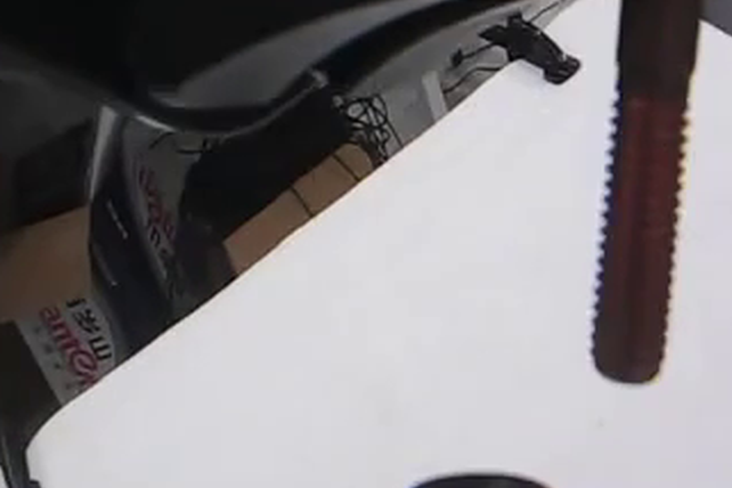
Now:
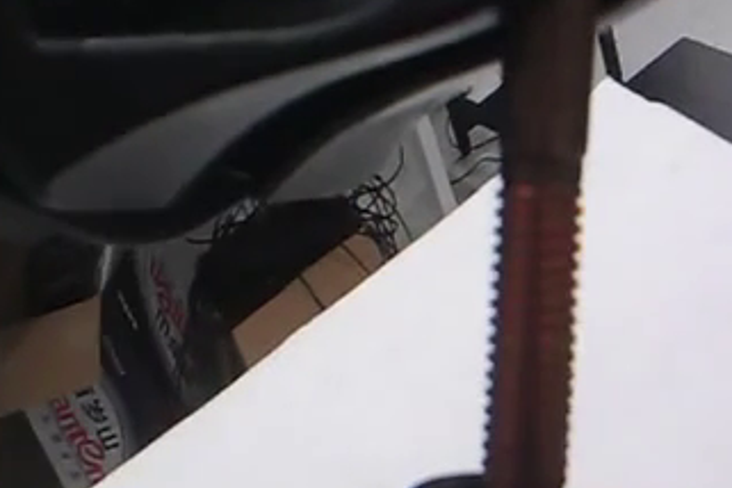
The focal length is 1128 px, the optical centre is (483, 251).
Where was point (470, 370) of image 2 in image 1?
[468, 270]
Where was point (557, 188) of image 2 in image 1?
moved
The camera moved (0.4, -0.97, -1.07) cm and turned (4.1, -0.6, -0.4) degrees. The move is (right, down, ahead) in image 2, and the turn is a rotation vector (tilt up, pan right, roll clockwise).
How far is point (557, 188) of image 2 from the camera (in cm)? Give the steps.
Same point in image 1: it moved, so can't triangulate
Estimated depth ~ 9.3 cm
